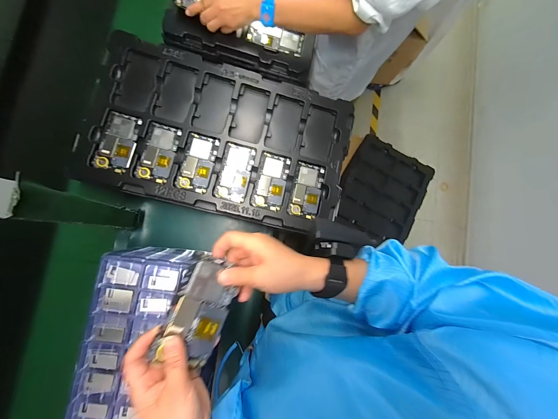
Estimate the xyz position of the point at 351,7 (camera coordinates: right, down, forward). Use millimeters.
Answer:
(132, -368, 428)

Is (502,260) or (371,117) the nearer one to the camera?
(502,260)

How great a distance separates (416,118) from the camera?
56.06 inches

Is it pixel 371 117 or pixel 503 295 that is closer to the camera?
pixel 503 295

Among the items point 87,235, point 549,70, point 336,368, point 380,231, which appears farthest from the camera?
point 549,70

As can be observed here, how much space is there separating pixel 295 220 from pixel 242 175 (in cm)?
15.7

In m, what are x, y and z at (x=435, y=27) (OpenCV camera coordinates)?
(0.757, -0.882, 1.135)

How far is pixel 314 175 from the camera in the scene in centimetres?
54.9

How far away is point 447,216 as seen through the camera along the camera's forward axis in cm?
149.6

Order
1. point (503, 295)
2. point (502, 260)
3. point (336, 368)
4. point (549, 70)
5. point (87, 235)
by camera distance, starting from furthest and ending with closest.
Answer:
1. point (549, 70)
2. point (502, 260)
3. point (87, 235)
4. point (503, 295)
5. point (336, 368)

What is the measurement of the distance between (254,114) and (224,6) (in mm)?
205

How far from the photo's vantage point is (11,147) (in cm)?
51.6

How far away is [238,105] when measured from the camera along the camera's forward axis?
1.798ft

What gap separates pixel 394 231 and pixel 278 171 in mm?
664

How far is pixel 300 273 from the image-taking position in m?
0.263

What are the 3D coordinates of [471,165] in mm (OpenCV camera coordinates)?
(1248, -283, 1518)

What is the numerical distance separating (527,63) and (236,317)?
2155mm

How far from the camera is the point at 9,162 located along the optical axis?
507 mm

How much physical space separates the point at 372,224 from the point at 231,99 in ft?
2.353

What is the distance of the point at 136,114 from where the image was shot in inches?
19.95

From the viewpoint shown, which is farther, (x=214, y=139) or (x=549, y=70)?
(x=549, y=70)

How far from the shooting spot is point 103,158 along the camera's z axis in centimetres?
48.3

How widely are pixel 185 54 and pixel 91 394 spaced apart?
26.60 inches
